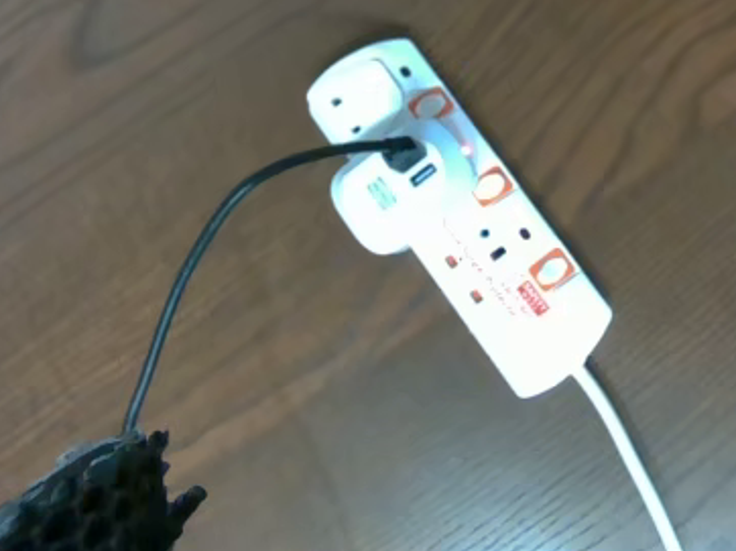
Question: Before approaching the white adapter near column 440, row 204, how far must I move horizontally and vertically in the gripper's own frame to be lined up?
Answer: 1.5 centimeters left, then 5.3 centimeters down

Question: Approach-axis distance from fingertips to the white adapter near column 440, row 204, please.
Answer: roughly 22.9 centimeters

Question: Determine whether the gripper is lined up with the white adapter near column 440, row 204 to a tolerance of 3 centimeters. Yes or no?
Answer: no

